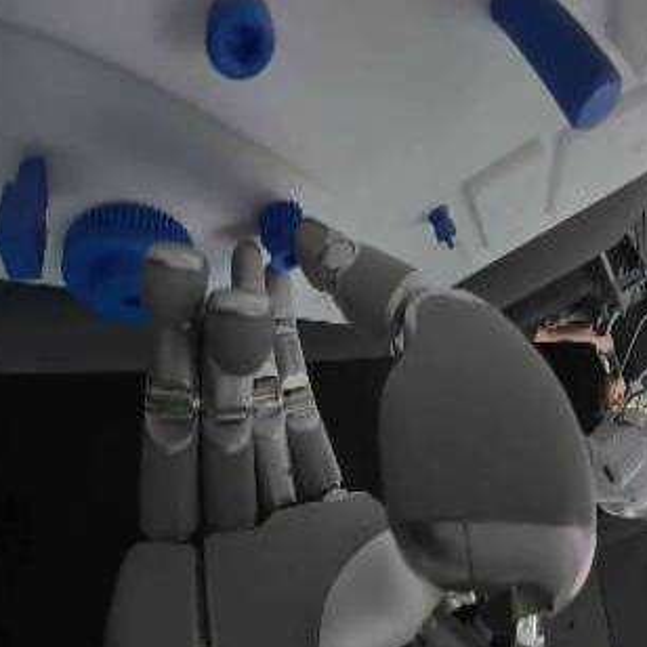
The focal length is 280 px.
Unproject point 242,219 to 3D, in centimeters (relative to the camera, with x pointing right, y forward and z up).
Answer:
(-3.7, 12.4, 3.8)

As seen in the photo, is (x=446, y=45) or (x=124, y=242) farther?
(x=124, y=242)

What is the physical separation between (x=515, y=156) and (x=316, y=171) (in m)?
0.11

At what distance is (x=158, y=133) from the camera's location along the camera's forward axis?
74 mm

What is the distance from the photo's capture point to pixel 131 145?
0.07m

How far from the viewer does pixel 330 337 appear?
1.150ft

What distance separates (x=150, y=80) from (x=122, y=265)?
6.3 centimetres

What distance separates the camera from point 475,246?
0.23m

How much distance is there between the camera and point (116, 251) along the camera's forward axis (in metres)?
0.09

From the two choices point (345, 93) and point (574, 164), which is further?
point (574, 164)

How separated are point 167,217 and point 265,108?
0.06 m

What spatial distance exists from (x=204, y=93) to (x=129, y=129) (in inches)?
1.20

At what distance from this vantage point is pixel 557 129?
108 millimetres

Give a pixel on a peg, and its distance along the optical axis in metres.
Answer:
(244, 30), 0.040 metres

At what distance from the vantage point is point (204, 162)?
0.09 meters

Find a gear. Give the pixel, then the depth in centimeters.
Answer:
(118, 248), 9.4 centimeters

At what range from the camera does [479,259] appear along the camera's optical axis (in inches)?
10.21

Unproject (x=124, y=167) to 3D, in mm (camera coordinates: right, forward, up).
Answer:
(-68, 78, 43)

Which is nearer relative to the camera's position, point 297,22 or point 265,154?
point 297,22
